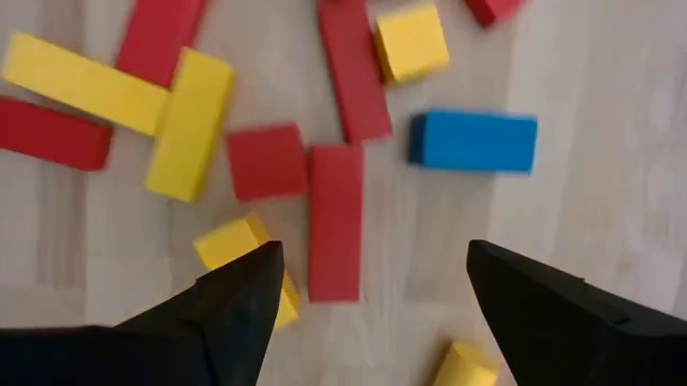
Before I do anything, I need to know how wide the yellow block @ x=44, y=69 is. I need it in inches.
1.0 inches
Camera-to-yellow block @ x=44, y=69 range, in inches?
6.6 inches
